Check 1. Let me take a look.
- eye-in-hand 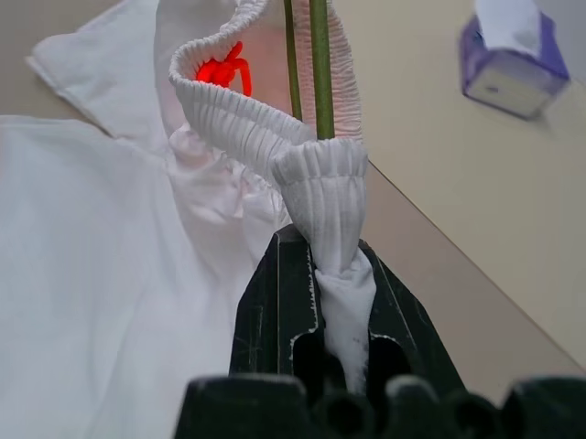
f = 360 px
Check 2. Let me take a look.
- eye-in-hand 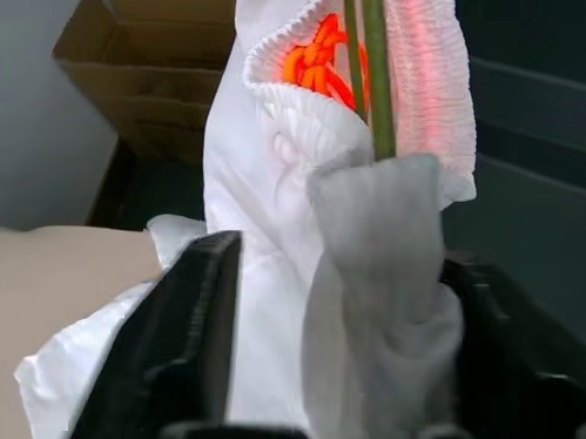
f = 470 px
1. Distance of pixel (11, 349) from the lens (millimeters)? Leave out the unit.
323
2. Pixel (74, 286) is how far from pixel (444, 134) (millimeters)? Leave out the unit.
296
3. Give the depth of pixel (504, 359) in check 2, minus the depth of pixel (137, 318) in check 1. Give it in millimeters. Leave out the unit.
-157
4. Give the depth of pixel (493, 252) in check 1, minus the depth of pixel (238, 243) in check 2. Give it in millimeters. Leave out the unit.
260
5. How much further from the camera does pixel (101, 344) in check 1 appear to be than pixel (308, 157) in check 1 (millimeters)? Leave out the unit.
141
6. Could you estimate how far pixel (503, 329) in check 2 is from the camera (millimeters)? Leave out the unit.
65
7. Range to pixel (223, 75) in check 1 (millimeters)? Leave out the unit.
130
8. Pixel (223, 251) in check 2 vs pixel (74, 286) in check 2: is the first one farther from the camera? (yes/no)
No.
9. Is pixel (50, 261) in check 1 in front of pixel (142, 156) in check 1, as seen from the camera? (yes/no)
Yes.
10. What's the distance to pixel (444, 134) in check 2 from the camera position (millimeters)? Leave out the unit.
143
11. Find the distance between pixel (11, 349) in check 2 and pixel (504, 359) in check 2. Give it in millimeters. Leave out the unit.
353
